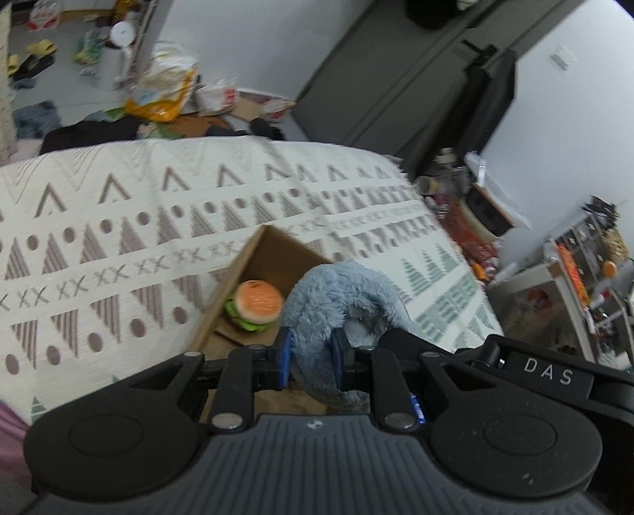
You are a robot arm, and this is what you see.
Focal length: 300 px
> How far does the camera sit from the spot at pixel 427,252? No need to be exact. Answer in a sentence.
The distance from the camera to the spot at pixel 427,252 is 585 millimetres.
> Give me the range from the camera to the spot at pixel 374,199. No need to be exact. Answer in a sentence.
Measured from the camera, the spot at pixel 374,199 is 574 millimetres away.
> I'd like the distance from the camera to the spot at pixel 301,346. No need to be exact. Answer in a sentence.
The distance from the camera to the spot at pixel 301,346 is 136 millimetres.
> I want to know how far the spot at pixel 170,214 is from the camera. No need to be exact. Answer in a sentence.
The estimated depth of the spot at pixel 170,214 from the camera is 313 millimetres.
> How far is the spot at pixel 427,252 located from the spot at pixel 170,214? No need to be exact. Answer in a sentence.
The segment joining the spot at pixel 427,252 and the spot at pixel 170,214 has a length of 489 millimetres.
